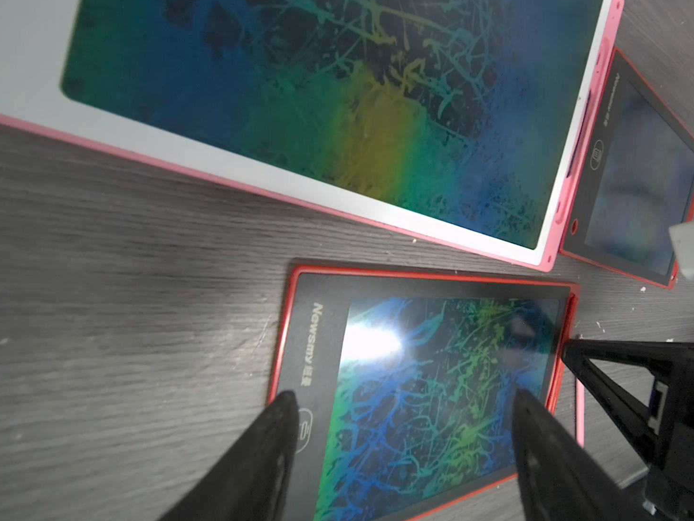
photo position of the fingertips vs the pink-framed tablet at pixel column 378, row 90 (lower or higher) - Lower.
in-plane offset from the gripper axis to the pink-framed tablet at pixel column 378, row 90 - 0.7 centimetres left, 7.7 centimetres up.
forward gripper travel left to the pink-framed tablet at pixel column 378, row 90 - 8.9 centimetres.
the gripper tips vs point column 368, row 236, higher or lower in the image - Lower.
